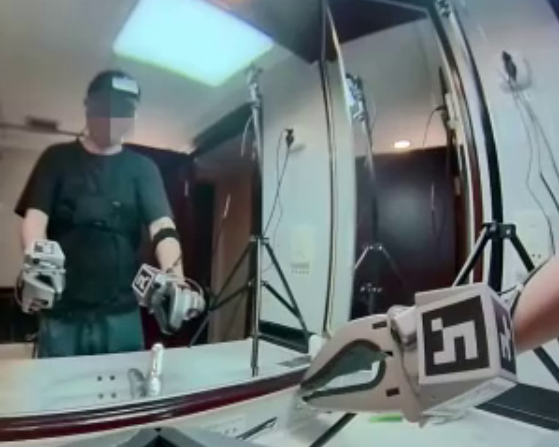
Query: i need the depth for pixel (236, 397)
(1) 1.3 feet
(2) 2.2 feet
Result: (1)
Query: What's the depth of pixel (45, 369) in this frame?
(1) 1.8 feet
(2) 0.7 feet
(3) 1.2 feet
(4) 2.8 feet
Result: (1)
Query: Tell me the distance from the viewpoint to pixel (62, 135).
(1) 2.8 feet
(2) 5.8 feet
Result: (2)
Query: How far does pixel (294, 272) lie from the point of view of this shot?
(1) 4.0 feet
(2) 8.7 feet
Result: (1)
